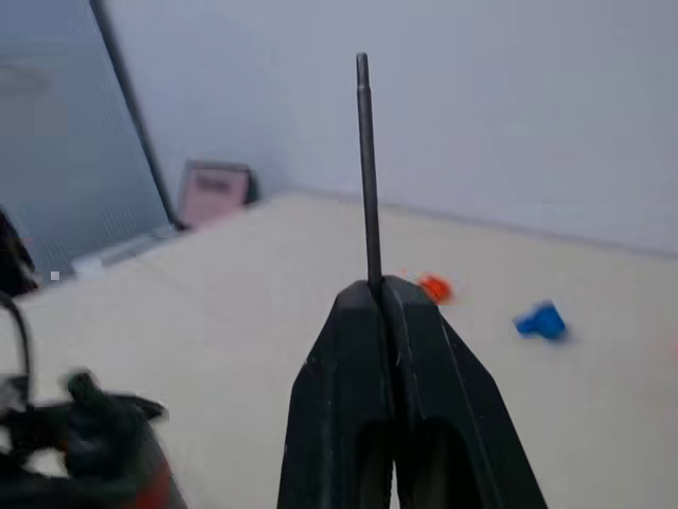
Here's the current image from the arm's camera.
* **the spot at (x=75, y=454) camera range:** 185 millimetres
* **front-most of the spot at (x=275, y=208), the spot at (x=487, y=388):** The spot at (x=487, y=388)
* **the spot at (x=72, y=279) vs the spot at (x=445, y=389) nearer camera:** The spot at (x=445, y=389)
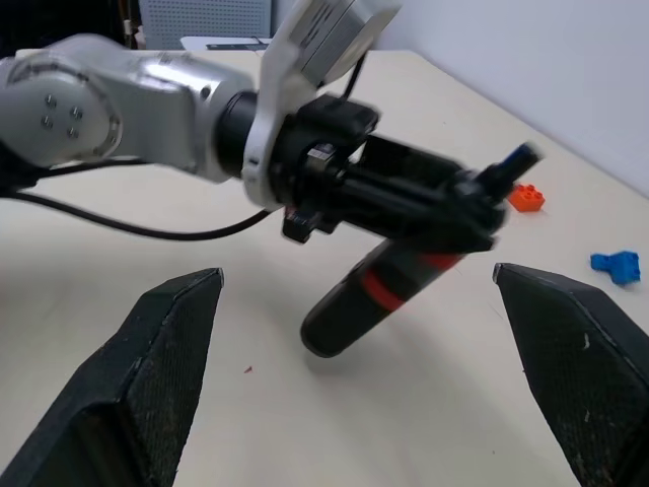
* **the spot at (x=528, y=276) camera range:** 88 millimetres
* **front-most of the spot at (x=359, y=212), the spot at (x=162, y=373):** The spot at (x=162, y=373)
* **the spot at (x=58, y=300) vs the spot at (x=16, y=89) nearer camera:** The spot at (x=16, y=89)
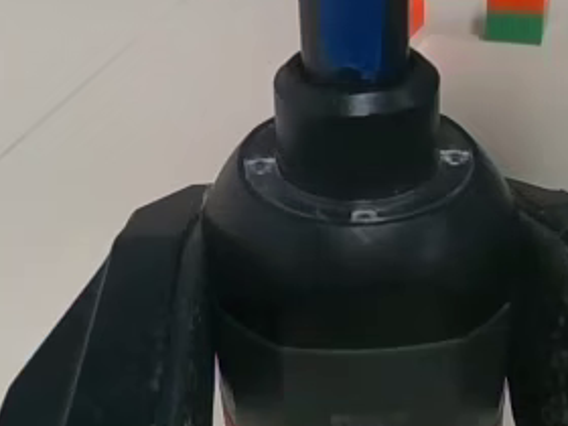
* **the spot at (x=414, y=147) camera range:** 74 millimetres
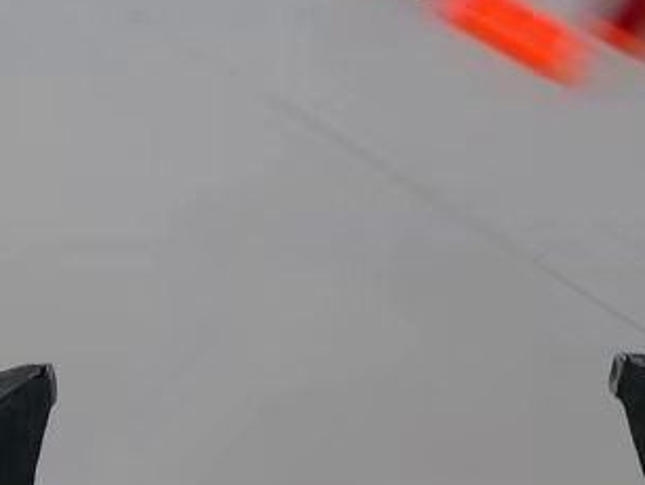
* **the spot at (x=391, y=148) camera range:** 331 millimetres
